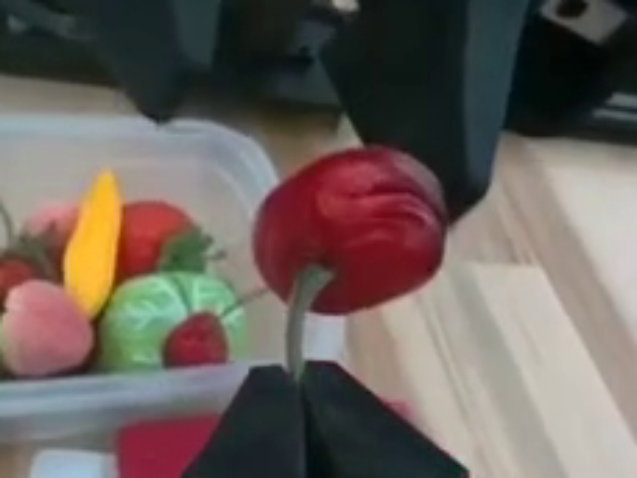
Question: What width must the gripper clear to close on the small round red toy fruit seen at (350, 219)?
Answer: A gripper closing on the small round red toy fruit seen at (350, 219) needs an opening of about 0.026m.

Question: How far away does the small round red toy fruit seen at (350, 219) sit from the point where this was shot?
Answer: In camera coordinates, the small round red toy fruit seen at (350, 219) has a depth of 0.115m.

